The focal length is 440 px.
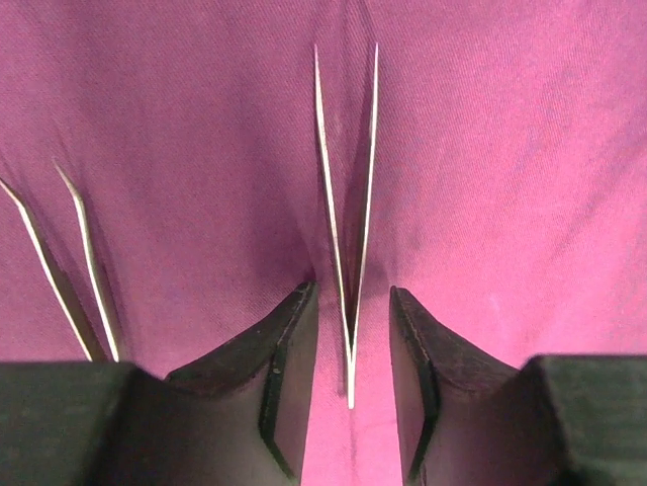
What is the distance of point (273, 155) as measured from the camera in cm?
12.4

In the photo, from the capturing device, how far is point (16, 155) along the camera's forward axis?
111 millimetres

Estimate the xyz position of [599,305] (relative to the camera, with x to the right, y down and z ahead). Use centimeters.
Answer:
(12.6, 2.8, 18.9)

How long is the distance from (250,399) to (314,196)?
3.12 inches

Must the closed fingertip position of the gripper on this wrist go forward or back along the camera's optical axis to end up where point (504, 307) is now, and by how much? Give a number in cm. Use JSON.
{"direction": "forward", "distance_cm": 2.6}

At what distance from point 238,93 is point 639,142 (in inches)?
5.61

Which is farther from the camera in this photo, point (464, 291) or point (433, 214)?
point (464, 291)

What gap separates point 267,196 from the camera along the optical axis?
129 mm

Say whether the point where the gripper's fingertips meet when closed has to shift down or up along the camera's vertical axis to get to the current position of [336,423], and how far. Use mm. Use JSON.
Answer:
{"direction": "down", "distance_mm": 58}

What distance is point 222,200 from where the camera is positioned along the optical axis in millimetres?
127

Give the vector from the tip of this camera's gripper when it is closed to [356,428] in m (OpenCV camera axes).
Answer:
(0.005, 0.062, 0.040)

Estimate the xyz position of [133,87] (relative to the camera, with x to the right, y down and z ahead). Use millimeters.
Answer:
(-45, -37, 109)

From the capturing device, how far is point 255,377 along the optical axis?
75 millimetres

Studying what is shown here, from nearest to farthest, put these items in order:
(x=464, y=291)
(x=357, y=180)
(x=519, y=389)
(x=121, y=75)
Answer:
(x=519, y=389) → (x=121, y=75) → (x=357, y=180) → (x=464, y=291)

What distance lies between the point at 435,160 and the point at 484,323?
7.9 cm

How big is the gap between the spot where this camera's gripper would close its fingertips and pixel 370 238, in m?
0.02

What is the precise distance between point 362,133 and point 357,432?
13.2 cm

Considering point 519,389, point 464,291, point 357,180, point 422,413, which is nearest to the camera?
point 519,389

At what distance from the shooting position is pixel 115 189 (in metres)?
0.12

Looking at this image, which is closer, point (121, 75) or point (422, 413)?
point (422, 413)

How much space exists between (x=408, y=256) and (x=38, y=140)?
0.11 meters

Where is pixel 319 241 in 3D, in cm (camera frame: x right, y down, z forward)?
(-0.1, 0.0, 14.0)

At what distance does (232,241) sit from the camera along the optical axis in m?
0.13

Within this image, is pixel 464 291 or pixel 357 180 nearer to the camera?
pixel 357 180

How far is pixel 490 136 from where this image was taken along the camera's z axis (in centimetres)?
13.6

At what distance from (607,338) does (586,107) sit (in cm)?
12.3

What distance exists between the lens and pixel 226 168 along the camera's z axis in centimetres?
12.3
